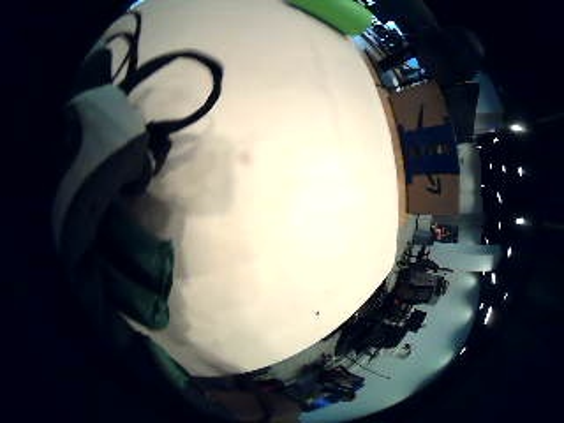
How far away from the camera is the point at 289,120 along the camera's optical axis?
2.38 inches

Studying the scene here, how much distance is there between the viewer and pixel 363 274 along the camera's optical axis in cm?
11.5

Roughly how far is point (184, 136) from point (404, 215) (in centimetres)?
44.5

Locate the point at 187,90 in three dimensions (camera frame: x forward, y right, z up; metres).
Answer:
(0.036, -0.036, 0.038)

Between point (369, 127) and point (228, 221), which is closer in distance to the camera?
point (228, 221)

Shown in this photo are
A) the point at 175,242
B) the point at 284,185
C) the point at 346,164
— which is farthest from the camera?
the point at 346,164

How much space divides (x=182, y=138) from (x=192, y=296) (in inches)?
2.39

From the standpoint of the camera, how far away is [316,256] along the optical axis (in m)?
0.074

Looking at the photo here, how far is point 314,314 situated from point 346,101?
166mm

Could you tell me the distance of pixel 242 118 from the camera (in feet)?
0.159

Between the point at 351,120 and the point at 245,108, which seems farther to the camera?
the point at 351,120

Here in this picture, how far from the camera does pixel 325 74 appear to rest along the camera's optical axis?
0.075 metres

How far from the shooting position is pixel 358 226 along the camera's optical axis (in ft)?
0.323

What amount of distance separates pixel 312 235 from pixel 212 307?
0.061 metres

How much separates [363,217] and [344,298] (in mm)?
80

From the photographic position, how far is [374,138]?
0.370 feet

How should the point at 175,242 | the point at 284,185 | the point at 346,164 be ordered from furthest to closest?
1. the point at 346,164
2. the point at 284,185
3. the point at 175,242

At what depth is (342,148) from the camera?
0.083 metres

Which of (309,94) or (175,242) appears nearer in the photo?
(175,242)

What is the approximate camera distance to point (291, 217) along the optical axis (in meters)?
0.063

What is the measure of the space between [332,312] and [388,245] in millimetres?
122

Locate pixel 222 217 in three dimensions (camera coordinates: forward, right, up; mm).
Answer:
(47, -23, -9)

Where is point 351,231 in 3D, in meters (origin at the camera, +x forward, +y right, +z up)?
(0.093, 0.050, -0.029)
